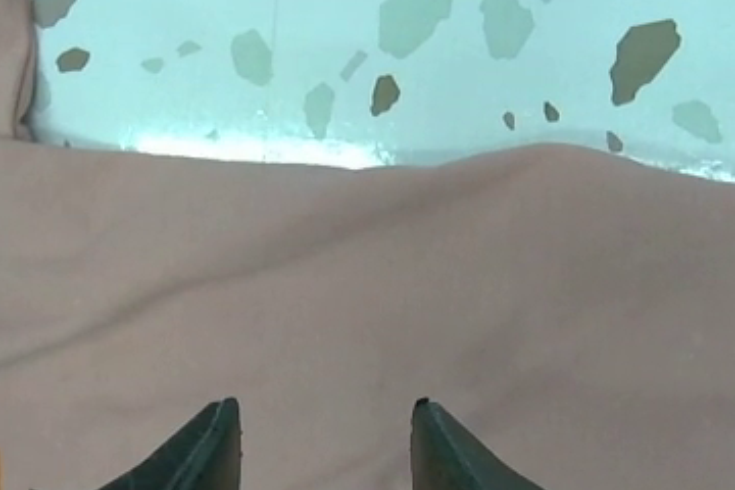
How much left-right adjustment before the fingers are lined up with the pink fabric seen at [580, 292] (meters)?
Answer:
right 0.073 m
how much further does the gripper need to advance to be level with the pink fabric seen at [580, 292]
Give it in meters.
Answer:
0.074 m
